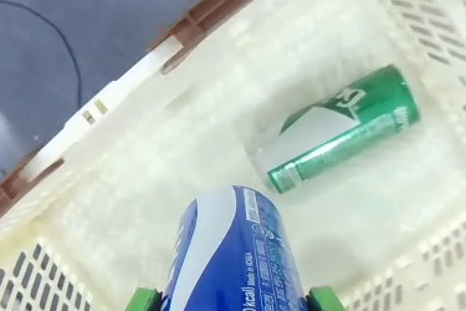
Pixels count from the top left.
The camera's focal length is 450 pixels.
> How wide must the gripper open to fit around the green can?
47 millimeters
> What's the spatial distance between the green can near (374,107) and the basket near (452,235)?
138 millimeters
